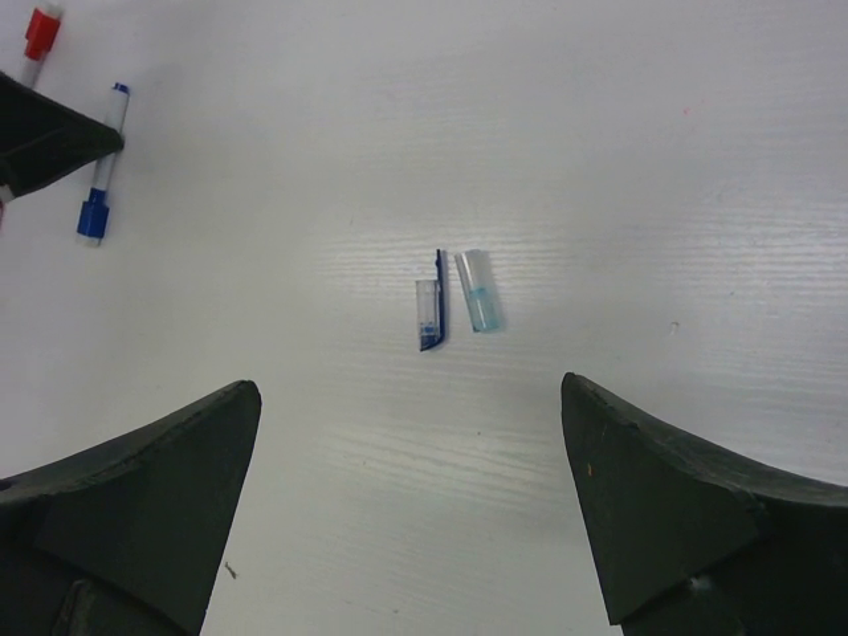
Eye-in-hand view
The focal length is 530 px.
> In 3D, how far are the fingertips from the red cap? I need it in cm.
Around 41.4 centimeters.
